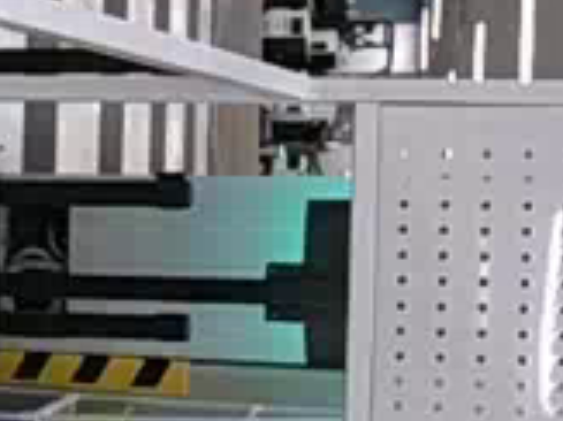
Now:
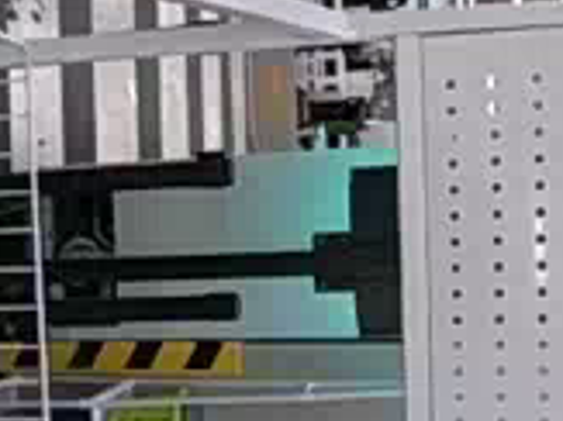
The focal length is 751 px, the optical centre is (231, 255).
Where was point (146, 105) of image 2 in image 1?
[109, 111]
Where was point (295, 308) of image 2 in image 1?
[243, 334]
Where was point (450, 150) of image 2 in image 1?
[401, 216]
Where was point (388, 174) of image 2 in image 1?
[344, 210]
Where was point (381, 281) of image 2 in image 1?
[331, 314]
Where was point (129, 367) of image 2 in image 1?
[75, 381]
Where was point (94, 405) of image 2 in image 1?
[38, 419]
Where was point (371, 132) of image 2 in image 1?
[331, 156]
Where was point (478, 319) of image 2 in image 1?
[419, 380]
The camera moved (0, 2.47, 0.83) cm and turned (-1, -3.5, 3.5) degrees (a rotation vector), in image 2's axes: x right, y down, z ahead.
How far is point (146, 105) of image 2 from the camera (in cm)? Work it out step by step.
Same point in image 1: (109, 111)
Lens distortion: small
With the camera's turn undone = (109, 111) rotated by (1, 3.5, -3.5) degrees = (146, 105)
Disparity in x = 146 - 146 = 0 px, too small to triangulate
Estimated depth ~ 323.1 cm
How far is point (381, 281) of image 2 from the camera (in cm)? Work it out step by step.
Same point in image 1: (331, 314)
Lens distortion: small
With the camera's turn undone = (331, 314) rotated by (1, 3.5, -3.5) degrees = (381, 294)
Disparity in y = 294 - 281 = 13 px
Pixels from centre = 294 - 255 = 39 px
Depth = (focal length * move down - pixels from centre * move ahead) / disparity = (751 * 2.47 - 39 * 0.83) / 13 = (1854.97 - 32.37) / 13 = 1822.6 / 13 = 140.2 cm
